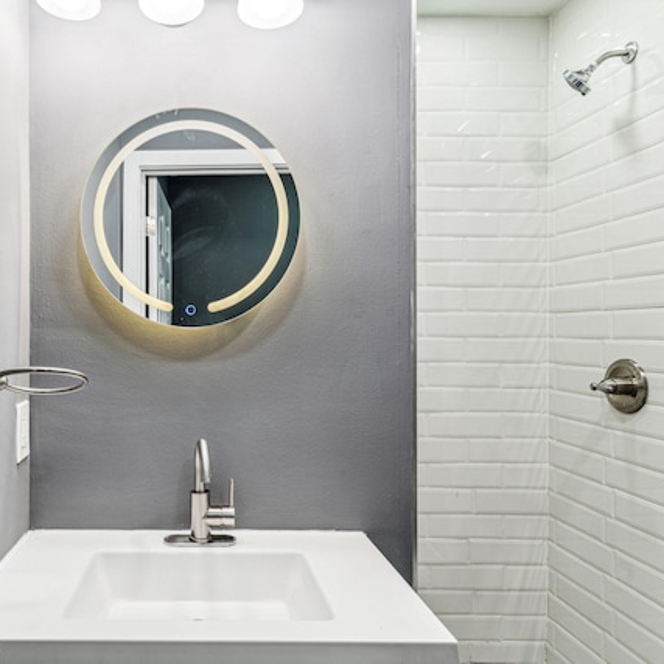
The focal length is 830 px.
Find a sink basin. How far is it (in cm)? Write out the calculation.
Position in the image: (199, 588)
Edges: (78, 588), (321, 591)
Size in the image = √((321 − 78)² + (591 − 588)²) = 243 px
True size ≈ 44.0 cm
Depth = focal length × true size / size in the image = 830 × 44.0 / 243 = 150.3 cm
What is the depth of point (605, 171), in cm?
155.1
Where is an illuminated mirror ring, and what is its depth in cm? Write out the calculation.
Position in the image: (234, 139)
Edges: (94, 207), (288, 216)
Size in the image = √((288 − 94)² + (216 − 207)²) = 194 px
True size ≈ 38.1 cm
Depth = focal length × true size / size in the image = 830 × 38.1 / 194 = 163.0 cm
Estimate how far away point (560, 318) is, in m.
1.607
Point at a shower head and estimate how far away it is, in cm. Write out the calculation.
Position in the image: (588, 70)
Edges: (568, 84), (636, 45)
Size in the image = √((636 − 568)² + (84 − 45)²) = 78 px
True size ≈ 14.9 cm
Depth = focal length × true size / size in the image = 830 × 14.9 / 78 = 158.6 cm
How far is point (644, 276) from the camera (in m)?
1.494
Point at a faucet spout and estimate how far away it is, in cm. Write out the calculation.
Position in the image: (206, 507)
Edges: (204, 439), (206, 545)
Size in the image = √((206 − 204)² + (545 − 439)²) = 106 px
True size ≈ 19.9 cm
Depth = focal length × true size / size in the image = 830 × 19.9 / 106 = 155.8 cm
